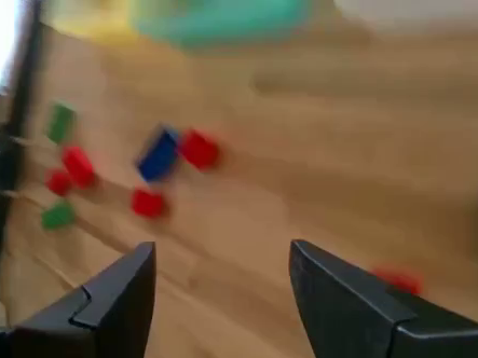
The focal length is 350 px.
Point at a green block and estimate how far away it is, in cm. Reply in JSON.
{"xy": [58, 216], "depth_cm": 54.8}
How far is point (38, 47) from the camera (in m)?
0.69
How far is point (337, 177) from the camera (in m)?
0.29
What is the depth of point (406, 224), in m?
0.26
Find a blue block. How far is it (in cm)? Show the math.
Pixel: (154, 165)
Edge pixels: (145, 179), (175, 133)
Size in the image = sqrt((175 - 145)^2 + (179 - 133)^2) = 55 px
Real size ≈ 6.7 cm
Distance from the camera = focal length * real size / size in the image = 350 * 6.7 / 55 = 42.6 cm
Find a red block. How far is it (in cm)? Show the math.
Pixel: (74, 160)
Edge pixels: (69, 146), (88, 186)
Size in the image = sqrt((88 - 69)^2 + (186 - 146)^2) = 44 px
Real size ≈ 6.9 cm
Distance from the camera = focal length * real size / size in the image = 350 * 6.9 / 44 = 54.9 cm
